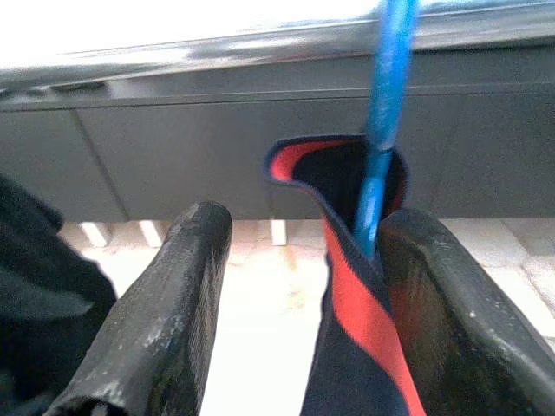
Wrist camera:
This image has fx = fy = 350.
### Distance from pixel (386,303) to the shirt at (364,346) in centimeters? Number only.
1.5

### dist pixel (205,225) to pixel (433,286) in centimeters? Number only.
5.0

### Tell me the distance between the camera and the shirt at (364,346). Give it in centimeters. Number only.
9.4

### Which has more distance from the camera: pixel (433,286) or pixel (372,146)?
pixel (372,146)

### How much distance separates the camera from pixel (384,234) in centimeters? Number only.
9.0

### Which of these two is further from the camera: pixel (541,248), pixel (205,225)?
pixel (541,248)

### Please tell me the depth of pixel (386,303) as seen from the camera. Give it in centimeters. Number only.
8.9

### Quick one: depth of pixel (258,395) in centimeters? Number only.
74.1

